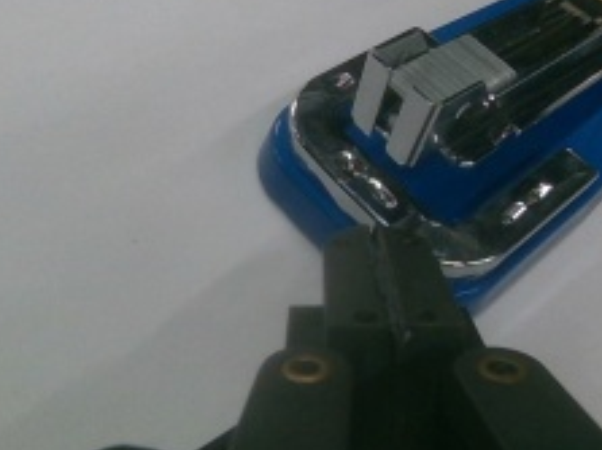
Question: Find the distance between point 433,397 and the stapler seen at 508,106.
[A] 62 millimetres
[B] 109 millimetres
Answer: A

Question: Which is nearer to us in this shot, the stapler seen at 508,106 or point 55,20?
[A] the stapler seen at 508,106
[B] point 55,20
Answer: A

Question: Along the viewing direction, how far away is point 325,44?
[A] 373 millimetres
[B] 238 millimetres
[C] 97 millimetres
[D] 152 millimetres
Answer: D

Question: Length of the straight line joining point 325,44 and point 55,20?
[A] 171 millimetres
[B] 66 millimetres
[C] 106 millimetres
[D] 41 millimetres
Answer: B

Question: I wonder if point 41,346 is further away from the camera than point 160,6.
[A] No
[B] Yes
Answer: A

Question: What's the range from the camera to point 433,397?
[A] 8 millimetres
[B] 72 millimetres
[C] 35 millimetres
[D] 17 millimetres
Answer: B

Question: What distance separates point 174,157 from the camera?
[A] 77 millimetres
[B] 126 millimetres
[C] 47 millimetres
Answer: B

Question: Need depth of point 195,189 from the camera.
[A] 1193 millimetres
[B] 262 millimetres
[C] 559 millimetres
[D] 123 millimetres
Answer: D

